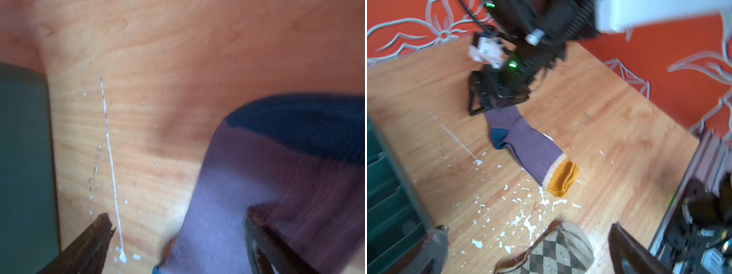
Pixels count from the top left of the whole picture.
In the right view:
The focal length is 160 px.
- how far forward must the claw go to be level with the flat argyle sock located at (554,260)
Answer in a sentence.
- Along the tool axis, the flat argyle sock located at (554,260) sits beyond the tool tip by 0.104 m.
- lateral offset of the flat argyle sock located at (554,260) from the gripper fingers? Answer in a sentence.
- Laterally, the flat argyle sock located at (554,260) lies away from the gripper tips by 0.051 m right.
